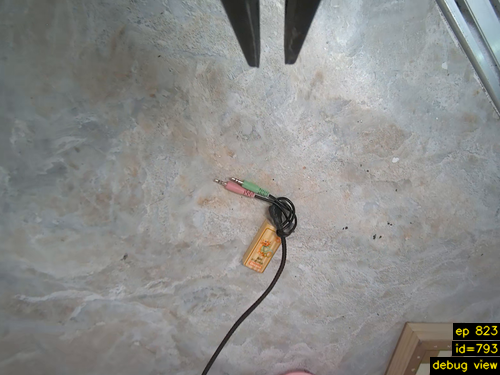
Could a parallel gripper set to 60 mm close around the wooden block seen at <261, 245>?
Yes.
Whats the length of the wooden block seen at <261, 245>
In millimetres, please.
I'd say 59 mm.
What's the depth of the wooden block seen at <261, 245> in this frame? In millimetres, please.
265 mm or so.
